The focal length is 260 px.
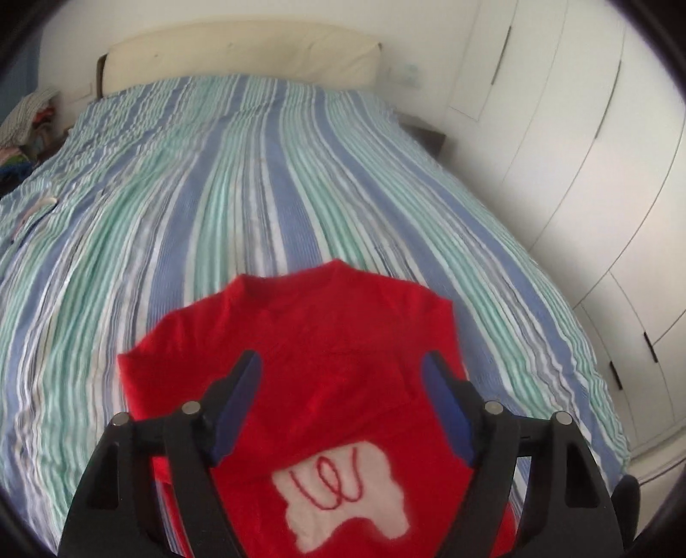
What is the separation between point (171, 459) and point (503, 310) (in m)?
0.476

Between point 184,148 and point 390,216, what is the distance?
0.639m

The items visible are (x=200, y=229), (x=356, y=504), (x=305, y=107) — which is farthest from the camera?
(x=305, y=107)

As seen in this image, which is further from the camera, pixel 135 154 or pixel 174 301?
pixel 135 154

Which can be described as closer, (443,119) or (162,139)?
(162,139)

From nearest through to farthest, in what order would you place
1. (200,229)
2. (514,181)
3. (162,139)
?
(200,229)
(162,139)
(514,181)

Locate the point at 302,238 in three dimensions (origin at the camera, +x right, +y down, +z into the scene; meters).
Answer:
(-0.058, -0.069, 0.403)

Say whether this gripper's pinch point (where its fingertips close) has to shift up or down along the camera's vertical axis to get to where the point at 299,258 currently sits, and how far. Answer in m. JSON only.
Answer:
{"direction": "up", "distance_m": 0.071}

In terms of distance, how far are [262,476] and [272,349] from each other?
0.140 metres

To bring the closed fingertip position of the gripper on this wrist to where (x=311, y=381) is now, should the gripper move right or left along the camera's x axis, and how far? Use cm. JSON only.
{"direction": "left", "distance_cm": 2.8}

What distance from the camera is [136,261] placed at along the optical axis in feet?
1.044

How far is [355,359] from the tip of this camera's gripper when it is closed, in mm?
166

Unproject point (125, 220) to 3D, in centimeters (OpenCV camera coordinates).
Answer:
(-40.6, -11.9, 36.9)

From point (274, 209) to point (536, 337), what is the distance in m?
0.523

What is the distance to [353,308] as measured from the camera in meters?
0.332

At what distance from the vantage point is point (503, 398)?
290 millimetres

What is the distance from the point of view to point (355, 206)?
0.492 m

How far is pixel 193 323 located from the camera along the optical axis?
0.271 metres

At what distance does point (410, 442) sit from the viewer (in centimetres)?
23.6

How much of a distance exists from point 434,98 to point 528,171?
86.9 centimetres

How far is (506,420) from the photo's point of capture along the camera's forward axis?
0.061 metres

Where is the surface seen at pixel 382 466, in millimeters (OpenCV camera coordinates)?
(43, 184, 217)

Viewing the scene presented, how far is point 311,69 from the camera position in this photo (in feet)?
3.359

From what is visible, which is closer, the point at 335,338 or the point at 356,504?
the point at 356,504

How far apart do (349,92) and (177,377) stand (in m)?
1.408

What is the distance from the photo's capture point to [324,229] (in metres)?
0.424

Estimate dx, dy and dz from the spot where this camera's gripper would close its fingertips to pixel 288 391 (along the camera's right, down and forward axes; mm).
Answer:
(-52, 77, 122)
